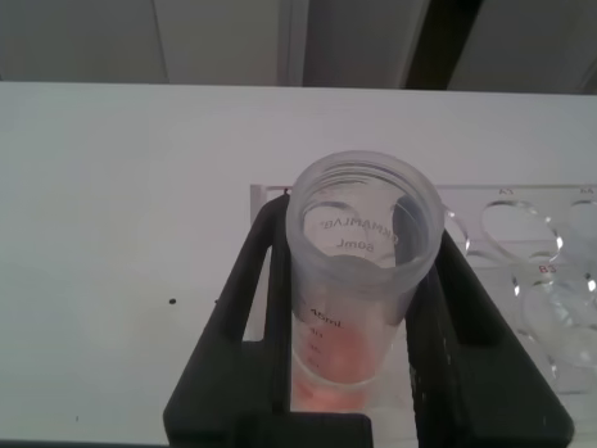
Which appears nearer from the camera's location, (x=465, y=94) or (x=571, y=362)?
(x=571, y=362)

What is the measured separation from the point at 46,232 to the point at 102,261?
34mm

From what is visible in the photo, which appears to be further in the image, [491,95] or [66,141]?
[491,95]

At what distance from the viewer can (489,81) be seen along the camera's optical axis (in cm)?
132.8

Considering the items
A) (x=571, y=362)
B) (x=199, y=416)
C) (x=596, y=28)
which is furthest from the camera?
(x=596, y=28)

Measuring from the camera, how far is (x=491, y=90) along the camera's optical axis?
4.434 feet

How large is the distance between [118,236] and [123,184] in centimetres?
3.7

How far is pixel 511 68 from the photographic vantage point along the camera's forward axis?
1.288 metres

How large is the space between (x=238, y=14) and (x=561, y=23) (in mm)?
977

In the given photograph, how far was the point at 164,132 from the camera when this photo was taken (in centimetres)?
26.1

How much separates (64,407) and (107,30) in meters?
1.011

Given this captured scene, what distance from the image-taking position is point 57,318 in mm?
181

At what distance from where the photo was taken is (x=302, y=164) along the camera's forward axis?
25.3cm

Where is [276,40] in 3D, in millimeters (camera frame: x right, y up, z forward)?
(-38, 322, 736)

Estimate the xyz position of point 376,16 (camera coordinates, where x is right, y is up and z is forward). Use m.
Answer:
(0.164, 0.434, 0.870)

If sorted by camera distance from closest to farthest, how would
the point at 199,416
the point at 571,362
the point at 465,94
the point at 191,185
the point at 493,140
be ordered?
the point at 199,416
the point at 571,362
the point at 191,185
the point at 493,140
the point at 465,94

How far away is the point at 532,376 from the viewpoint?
71 mm

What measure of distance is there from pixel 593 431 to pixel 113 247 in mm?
231

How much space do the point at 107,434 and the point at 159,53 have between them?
1.022 m

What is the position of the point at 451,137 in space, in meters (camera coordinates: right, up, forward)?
(0.105, 0.059, 0.284)

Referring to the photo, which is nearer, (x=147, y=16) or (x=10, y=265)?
(x=10, y=265)

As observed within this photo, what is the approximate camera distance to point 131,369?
0.171 metres

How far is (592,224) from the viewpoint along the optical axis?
242mm
